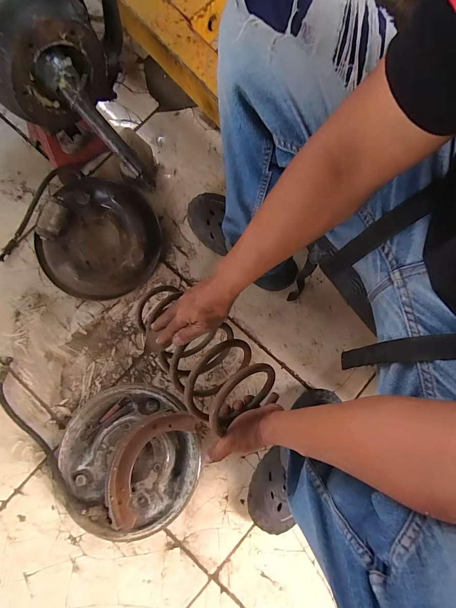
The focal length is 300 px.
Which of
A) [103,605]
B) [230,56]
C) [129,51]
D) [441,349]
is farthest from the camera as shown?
[129,51]

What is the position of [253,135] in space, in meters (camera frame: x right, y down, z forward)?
(0.031, -0.203, 0.357)

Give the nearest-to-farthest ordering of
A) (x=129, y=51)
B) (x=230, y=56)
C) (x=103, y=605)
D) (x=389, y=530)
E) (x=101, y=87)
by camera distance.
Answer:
(x=389, y=530)
(x=230, y=56)
(x=101, y=87)
(x=103, y=605)
(x=129, y=51)

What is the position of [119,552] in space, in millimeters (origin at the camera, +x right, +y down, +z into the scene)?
(-215, 493, 589)

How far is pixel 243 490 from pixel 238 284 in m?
0.466

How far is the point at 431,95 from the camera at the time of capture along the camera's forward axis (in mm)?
198

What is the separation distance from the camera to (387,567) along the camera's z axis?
251 mm

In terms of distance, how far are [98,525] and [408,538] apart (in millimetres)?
536

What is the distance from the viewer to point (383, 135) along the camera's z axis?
23.1cm

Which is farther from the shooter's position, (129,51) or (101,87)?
(129,51)

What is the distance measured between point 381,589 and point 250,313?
0.481m

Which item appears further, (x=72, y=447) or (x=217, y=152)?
(x=217, y=152)

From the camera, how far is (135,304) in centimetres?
67.2

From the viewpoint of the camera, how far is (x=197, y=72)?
0.574 m

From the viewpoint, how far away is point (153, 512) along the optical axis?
1.837ft

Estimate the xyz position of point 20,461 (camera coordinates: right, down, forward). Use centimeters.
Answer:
(-42.8, 32.6, 61.3)

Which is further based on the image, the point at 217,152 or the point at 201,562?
the point at 217,152

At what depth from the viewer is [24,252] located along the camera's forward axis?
2.267 feet

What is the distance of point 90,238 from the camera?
699 millimetres

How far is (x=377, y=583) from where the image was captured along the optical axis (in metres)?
0.250

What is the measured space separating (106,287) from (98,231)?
14.1 centimetres

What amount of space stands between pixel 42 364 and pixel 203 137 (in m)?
0.655

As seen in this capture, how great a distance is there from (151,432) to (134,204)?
1.600 feet
